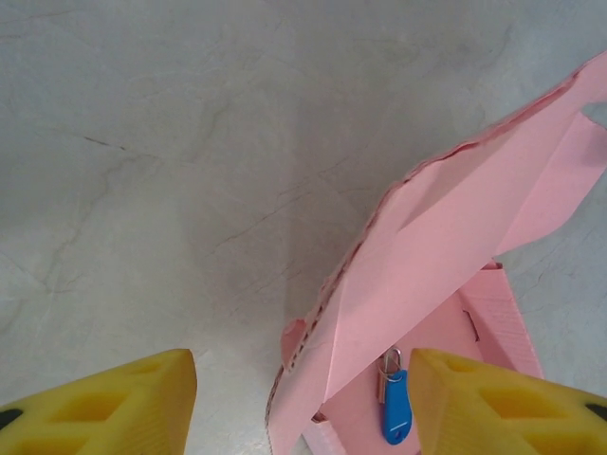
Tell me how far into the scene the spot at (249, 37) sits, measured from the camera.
8.2 inches.
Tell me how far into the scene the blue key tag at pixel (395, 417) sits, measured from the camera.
8.8 inches.
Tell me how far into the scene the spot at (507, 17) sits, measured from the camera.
12.8 inches.
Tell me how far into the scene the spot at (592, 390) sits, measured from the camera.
13.7 inches.
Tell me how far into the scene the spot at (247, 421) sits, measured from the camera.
7.6 inches.
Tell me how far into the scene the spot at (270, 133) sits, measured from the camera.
8.3 inches.
